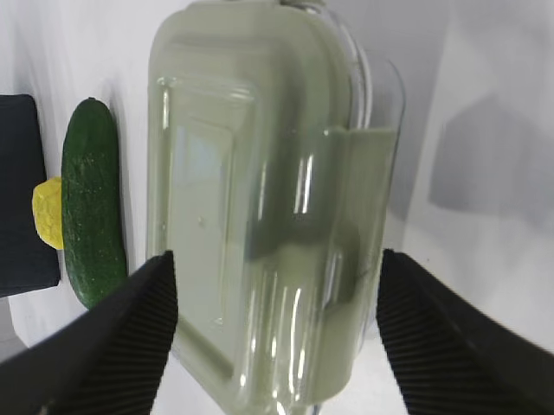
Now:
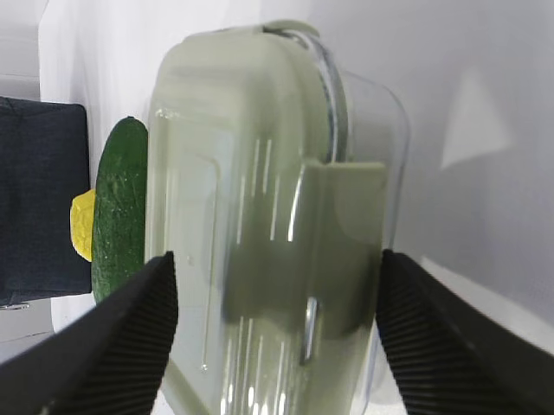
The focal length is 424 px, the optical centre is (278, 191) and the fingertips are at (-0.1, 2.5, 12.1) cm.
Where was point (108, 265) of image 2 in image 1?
[81, 247]
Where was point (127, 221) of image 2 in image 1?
[97, 202]
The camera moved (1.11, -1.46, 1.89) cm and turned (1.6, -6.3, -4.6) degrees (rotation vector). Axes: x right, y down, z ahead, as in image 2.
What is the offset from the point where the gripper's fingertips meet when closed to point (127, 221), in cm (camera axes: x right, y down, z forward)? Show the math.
In image 1: (97, 202)
Lens distortion: small
Without the rotation = (97, 202) rotated by (-1.6, 6.3, 4.6) degrees = (149, 201)
Disparity in x = 149 − 127 = 22 px
Pixels from centre = 149 − 278 = -129 px
Depth = (focal length × move right − pixels from centre × move ahead) ÷ disparity = (424 × 1.11 − (-129) × 1.89) ÷ 22 = (470.64 − (-243.81)) ÷ 22 = 714.45 ÷ 22 = 32.5 cm
Right of the camera = (x − centre x) × depth ÷ focal length = (127 − 278) × 32.5 ÷ 424 = -11.6 cm
Down from the camera = (y − centre y) × depth ÷ focal length = (221 − 191) × 32.5 ÷ 424 = 2.3 cm
Offset = (right, down, depth) − fingertips = (-11.6, 2.3, 32.5) − (-0.1, 2.5, 12.1) = (-11.5, -0.2, 20.4) cm
Between the fingers? no
